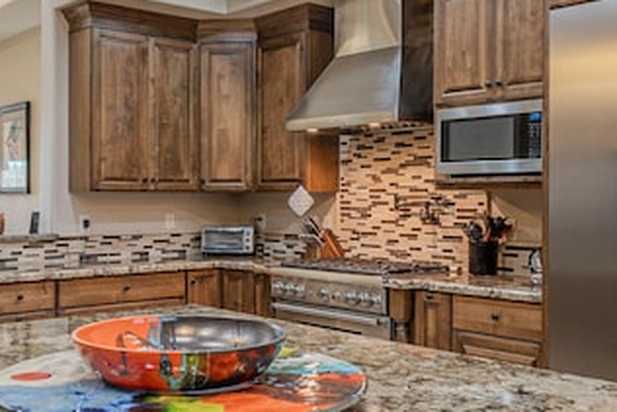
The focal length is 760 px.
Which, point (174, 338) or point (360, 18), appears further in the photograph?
point (360, 18)

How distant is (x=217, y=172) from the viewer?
491cm

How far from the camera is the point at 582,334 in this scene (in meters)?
2.93

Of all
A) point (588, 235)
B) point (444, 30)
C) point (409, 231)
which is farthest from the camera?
point (409, 231)

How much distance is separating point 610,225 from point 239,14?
281cm

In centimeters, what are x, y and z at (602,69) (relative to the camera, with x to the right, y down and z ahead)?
(109, -51, 288)

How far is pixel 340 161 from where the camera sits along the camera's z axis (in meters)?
4.81

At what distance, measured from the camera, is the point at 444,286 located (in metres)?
3.44

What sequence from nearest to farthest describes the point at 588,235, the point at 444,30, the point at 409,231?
the point at 588,235, the point at 444,30, the point at 409,231

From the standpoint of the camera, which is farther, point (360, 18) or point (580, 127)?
point (360, 18)

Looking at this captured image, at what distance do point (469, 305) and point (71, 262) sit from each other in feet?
8.13

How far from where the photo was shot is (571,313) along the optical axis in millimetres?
2963

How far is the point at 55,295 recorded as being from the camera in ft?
13.1

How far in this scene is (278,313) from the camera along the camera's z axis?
4254 millimetres

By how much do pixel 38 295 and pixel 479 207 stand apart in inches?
93.1

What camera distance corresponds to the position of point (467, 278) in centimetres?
372

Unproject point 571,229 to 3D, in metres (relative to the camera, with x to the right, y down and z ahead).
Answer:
(0.99, 0.09, 2.97)

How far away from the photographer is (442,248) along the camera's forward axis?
13.8 ft

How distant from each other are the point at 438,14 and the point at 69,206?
8.15 ft

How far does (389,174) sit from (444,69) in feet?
3.14

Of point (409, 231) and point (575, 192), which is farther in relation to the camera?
point (409, 231)

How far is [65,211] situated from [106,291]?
0.69m

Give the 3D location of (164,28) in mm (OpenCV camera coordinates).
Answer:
(-923, -1140, 4747)
